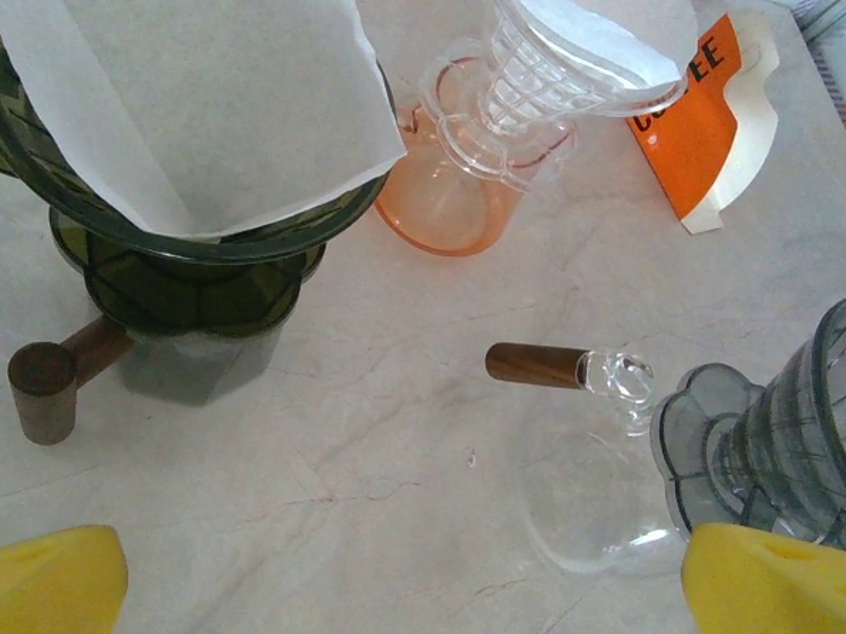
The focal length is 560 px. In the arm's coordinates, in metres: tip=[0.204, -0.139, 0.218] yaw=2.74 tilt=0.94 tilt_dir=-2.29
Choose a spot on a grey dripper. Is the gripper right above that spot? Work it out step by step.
Grey dripper: pixel (792, 428)
Spot straight below the gripper: (233, 580)
Gap right in the image ≈ 0.157 m
Gap up in the image ≈ 0.044 m
Image right, in the arm's axes = (cos(yaw), sin(yaw)) = (cos(2.74), sin(2.74)) = (-0.920, 0.391)
Image up, in the arm's axes = (-sin(yaw), cos(yaw)) = (-0.391, -0.920)
Move = gap right · image right + gap up · image up = 0.157 · (-0.920, 0.391) + 0.044 · (-0.391, -0.920) = (-0.162, 0.021) m
Target = tip + move = (0.204, -0.139) + (-0.162, 0.021) = (0.042, -0.118) m
Length of the move = √((-0.162)² + 0.021²) = 0.163 m
Lined up (within 0.02 m)? 0.163 ≥ 0.02, so no
